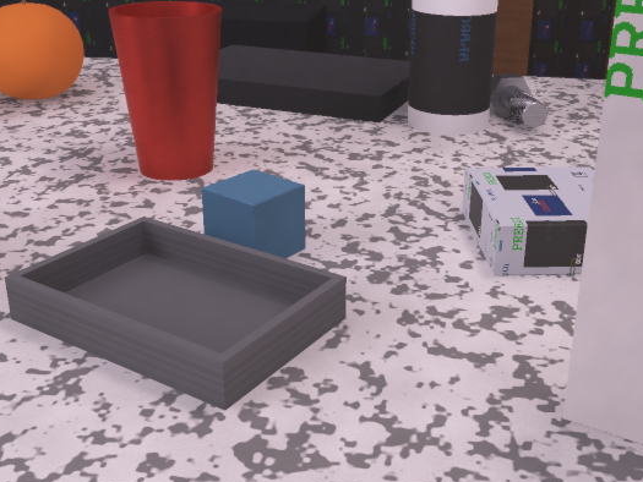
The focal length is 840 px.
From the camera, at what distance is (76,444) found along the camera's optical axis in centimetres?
28.9

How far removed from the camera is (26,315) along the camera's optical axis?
35.9 cm

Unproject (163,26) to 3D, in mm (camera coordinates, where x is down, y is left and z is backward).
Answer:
(-122, 90, -475)

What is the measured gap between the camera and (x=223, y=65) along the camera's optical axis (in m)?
0.726

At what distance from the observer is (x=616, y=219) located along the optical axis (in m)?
0.262

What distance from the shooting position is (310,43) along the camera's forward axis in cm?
265.1

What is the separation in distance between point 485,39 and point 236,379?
0.373 m

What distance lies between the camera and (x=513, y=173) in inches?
17.97

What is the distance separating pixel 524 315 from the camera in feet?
1.207

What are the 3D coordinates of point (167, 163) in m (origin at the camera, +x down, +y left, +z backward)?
(-0.048, 0.095, -0.517)

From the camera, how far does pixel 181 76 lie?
492mm

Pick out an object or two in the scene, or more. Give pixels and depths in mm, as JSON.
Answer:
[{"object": "bolt", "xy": [516, 99], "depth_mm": 621}, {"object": "cup", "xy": [170, 83], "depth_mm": 492}, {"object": "box", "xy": [312, 82], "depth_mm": 670}]
